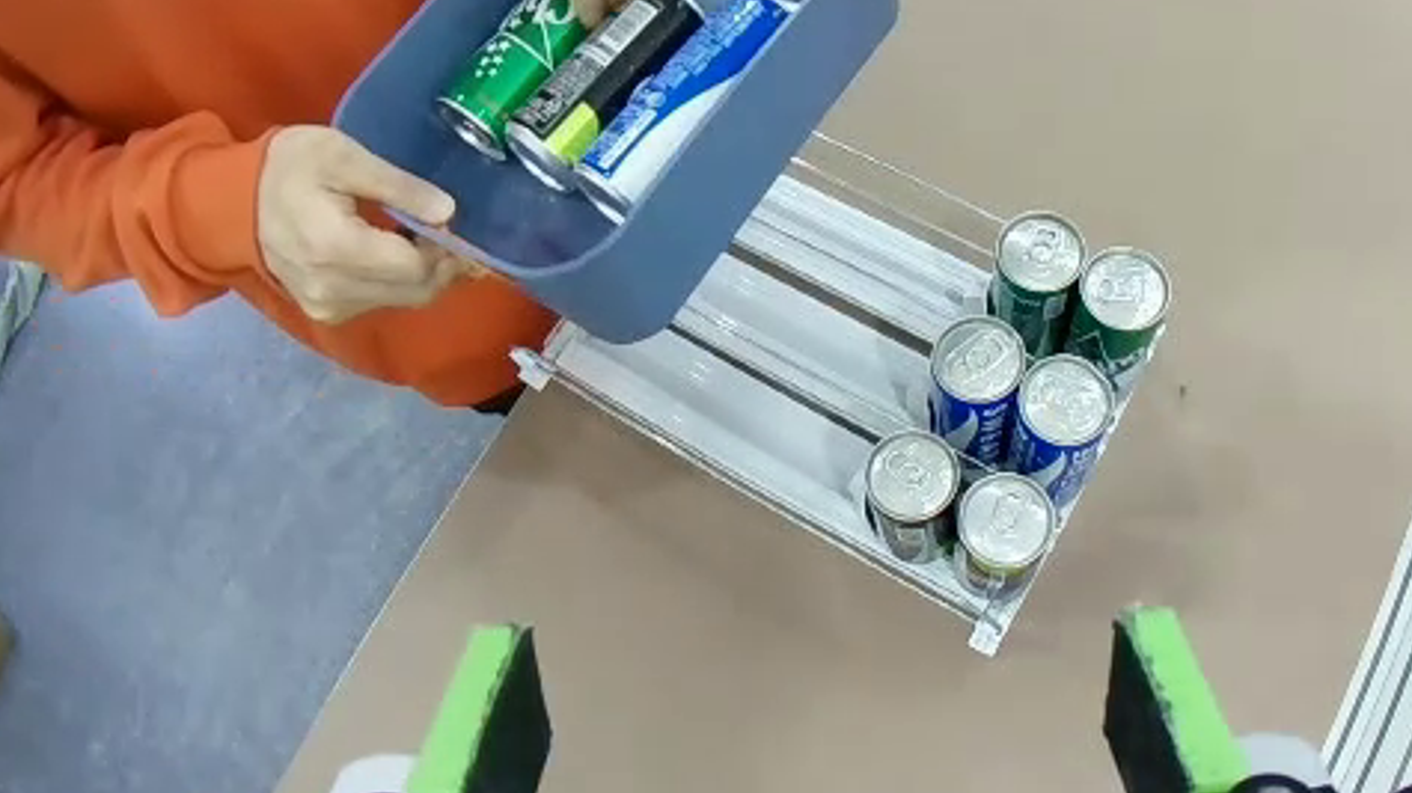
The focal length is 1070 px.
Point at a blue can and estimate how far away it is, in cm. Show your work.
Pixel: (1065, 414)
Endpoints: (1017, 412), (1097, 444)
Size in pixels = √((1097 − 1017)² + (444 − 412)²) = 86 px
Real size ≈ 4.7 cm
Depth = focal length × real size / size in pixels = 1070 × 4.7 / 86 = 58.5 cm
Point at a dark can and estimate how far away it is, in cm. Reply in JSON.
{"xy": [655, 22], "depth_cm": 53.0}
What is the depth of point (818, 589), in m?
0.67
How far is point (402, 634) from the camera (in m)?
0.68
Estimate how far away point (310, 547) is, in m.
1.64
